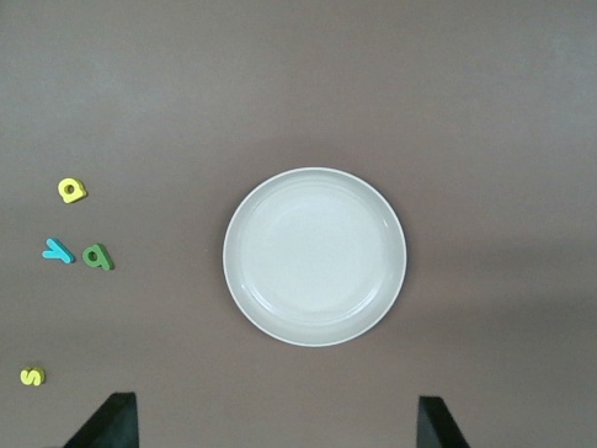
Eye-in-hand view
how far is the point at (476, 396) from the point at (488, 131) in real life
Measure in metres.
0.308
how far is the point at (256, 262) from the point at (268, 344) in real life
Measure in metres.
0.100
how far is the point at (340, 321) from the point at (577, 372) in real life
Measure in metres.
0.286
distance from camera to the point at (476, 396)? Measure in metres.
0.551
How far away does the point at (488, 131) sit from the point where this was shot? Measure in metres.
0.508
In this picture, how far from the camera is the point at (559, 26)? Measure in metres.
0.488
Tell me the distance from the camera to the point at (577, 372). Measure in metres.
0.539
